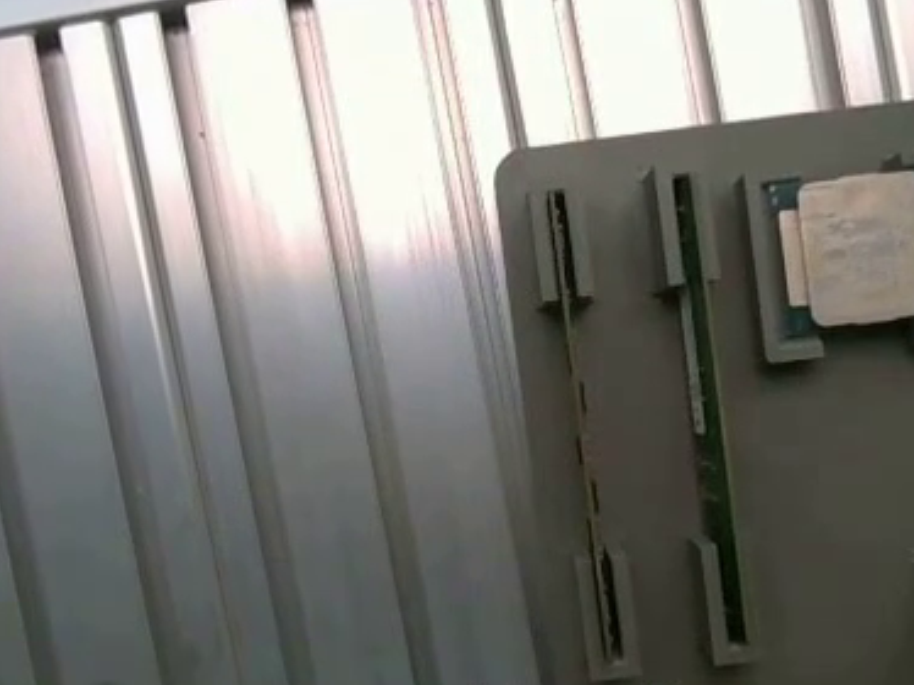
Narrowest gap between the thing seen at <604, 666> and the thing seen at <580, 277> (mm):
72 millimeters
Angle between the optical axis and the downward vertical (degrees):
5°
